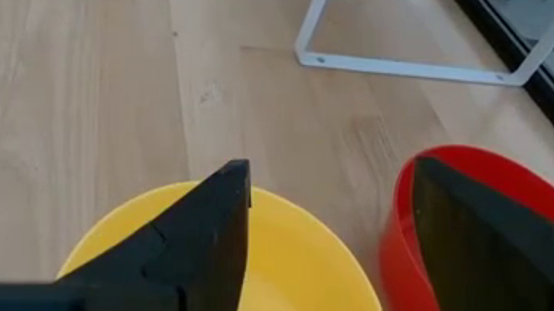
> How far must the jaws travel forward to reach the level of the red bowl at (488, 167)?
6.2 in
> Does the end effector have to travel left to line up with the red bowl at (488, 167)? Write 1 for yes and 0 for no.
0
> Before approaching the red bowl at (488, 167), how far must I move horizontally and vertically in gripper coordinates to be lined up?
right 4.2 in, then down 3.4 in
